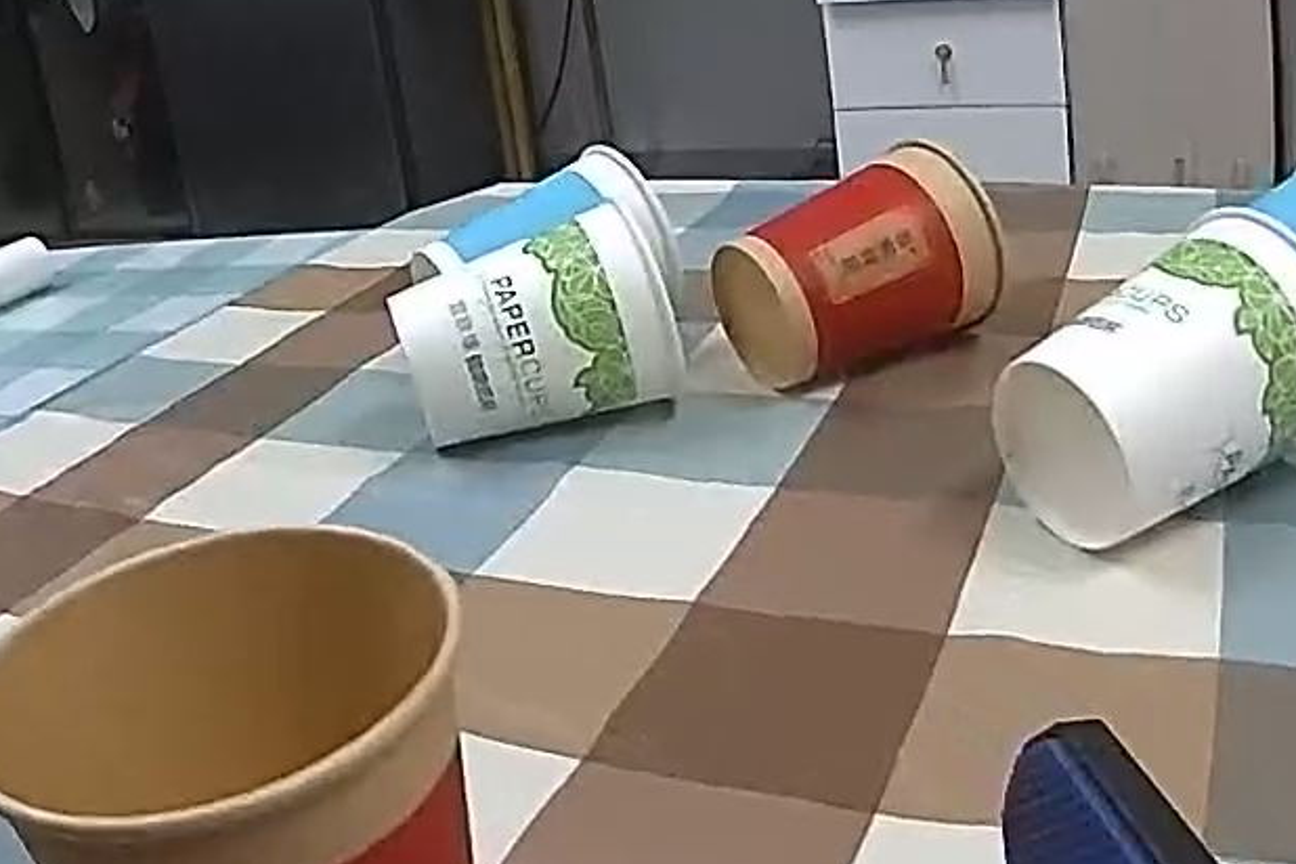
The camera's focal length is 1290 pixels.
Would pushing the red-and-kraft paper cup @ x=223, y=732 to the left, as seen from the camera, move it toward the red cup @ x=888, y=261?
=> no
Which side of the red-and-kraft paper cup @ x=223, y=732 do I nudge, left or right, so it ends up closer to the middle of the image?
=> left
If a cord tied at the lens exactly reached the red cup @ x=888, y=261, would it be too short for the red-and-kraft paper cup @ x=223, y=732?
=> no
